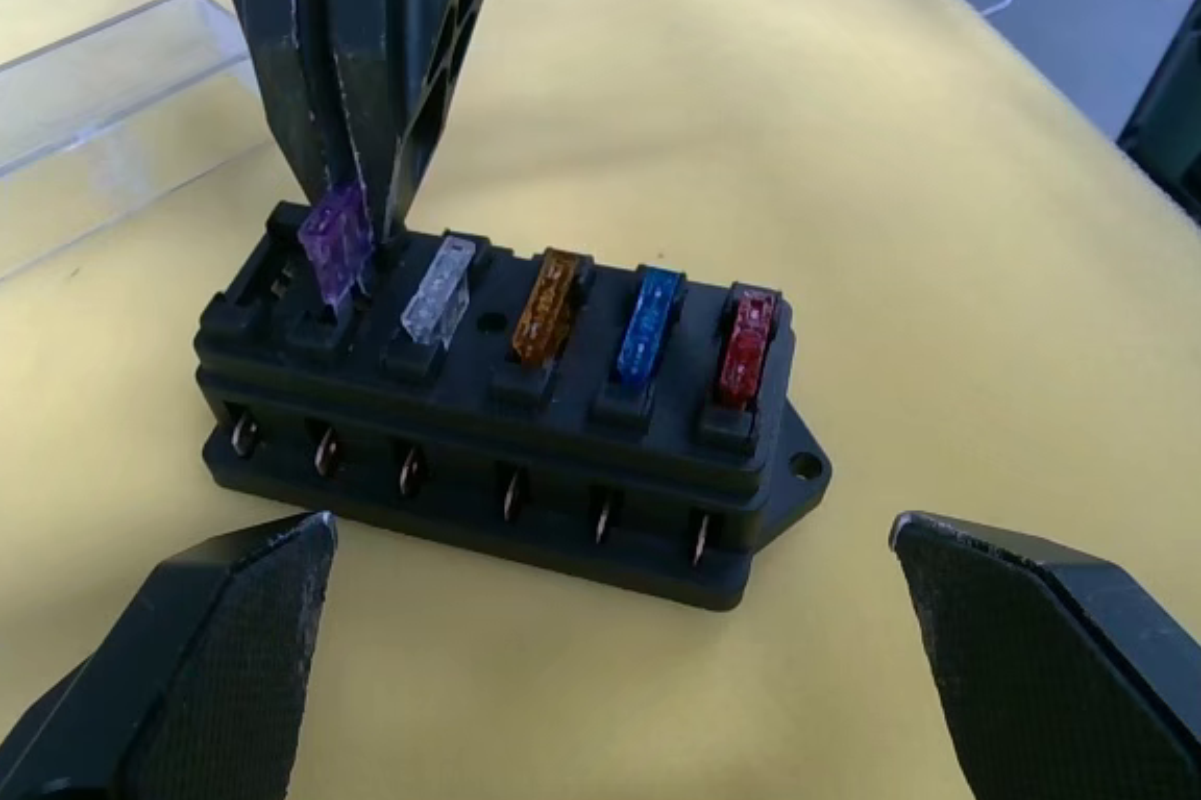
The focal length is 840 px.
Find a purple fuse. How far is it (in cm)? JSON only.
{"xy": [336, 232], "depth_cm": 12.2}
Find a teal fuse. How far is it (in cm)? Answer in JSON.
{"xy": [647, 330], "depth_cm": 12.8}
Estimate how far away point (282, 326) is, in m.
0.133
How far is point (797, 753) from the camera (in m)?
0.119
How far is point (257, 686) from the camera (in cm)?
7.6
